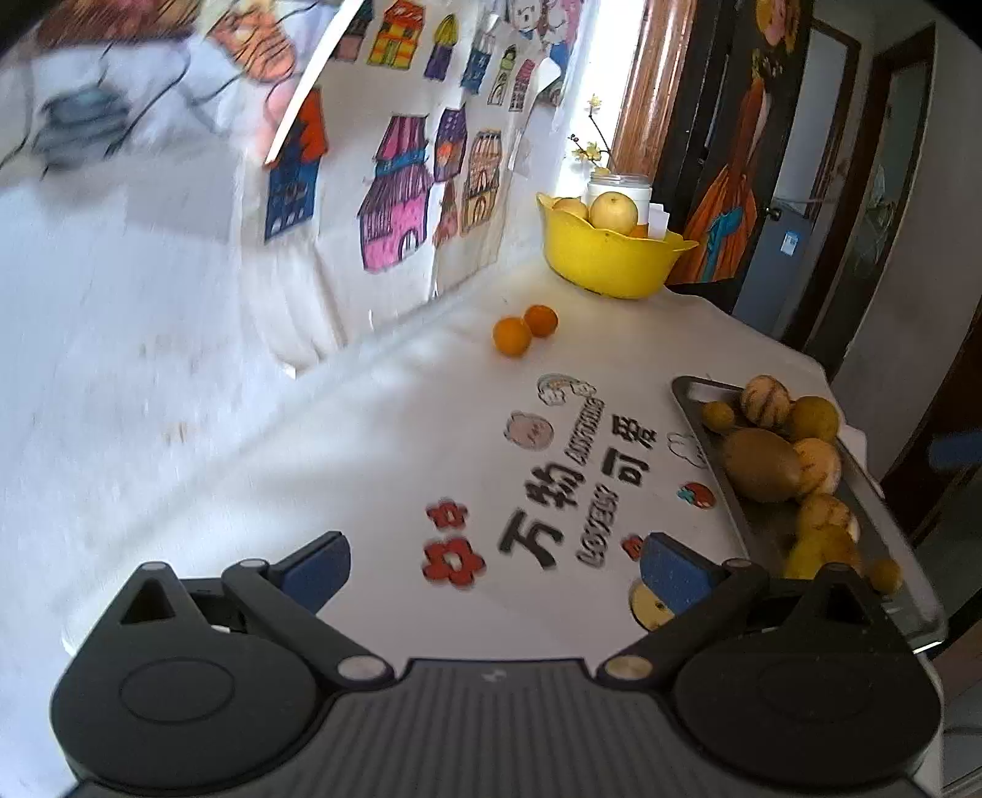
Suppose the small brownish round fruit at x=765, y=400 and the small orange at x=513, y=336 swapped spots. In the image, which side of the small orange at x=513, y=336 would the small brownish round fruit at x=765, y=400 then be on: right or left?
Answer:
left
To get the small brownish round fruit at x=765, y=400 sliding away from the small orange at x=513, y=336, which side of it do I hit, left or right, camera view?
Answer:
left
